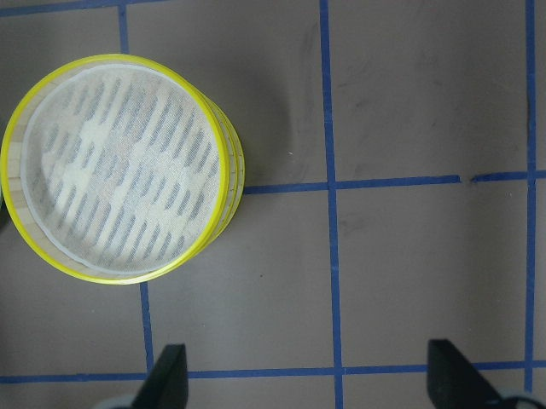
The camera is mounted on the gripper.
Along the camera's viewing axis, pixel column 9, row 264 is 51.1 cm out.
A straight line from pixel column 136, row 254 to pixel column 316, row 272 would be 21.5 cm long.
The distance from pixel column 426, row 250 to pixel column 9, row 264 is 53.2 cm.
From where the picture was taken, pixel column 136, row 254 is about 40.8 cm away.
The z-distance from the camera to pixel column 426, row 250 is 48.1 cm.
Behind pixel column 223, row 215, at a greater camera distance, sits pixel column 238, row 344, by 11.8 cm.
